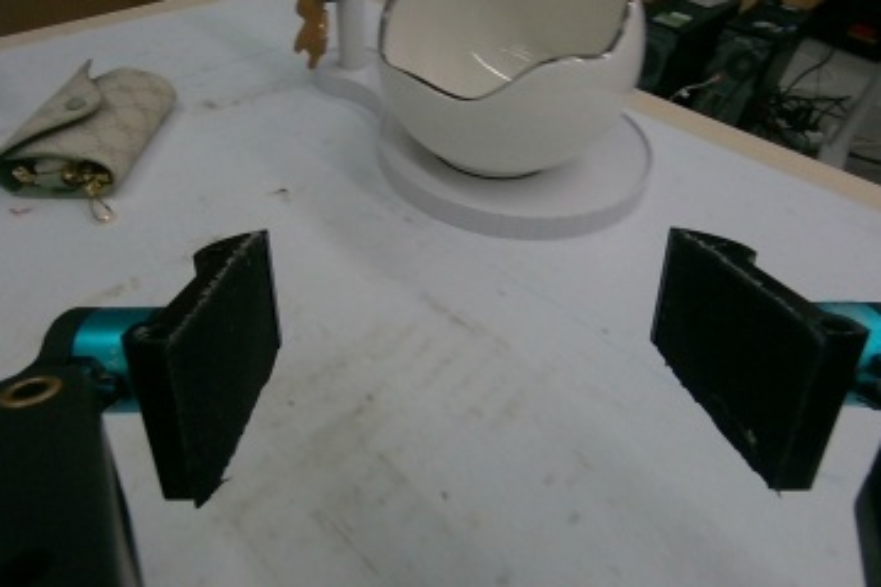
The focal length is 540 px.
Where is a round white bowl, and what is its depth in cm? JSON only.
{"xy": [546, 99], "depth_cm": 23.3}
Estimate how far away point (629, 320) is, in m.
0.243
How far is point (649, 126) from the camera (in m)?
0.372
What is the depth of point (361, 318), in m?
0.238
